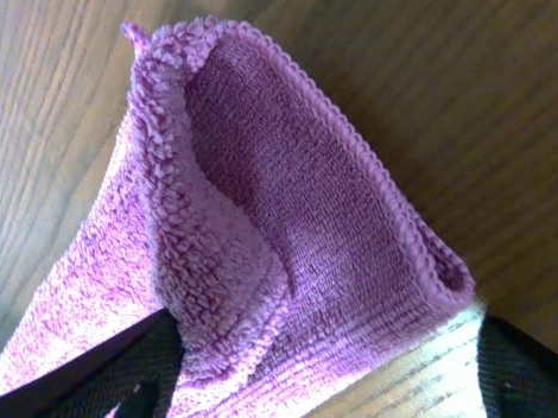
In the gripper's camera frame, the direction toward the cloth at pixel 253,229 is up.
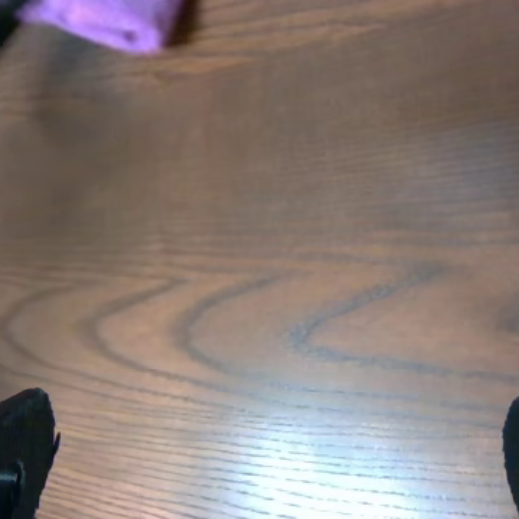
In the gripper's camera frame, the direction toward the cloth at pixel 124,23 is up.
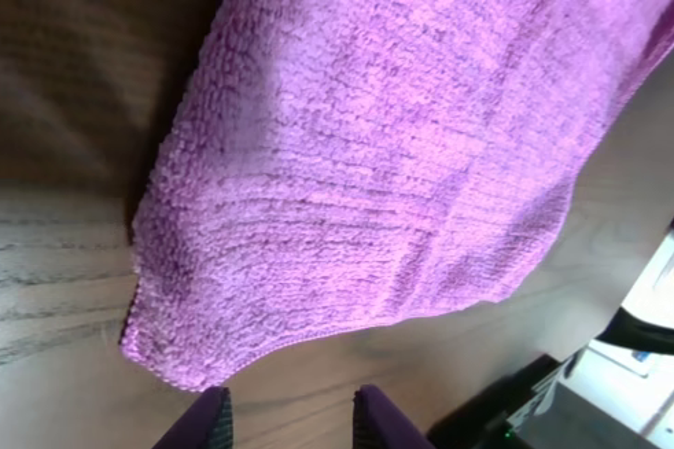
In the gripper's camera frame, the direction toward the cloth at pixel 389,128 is up.
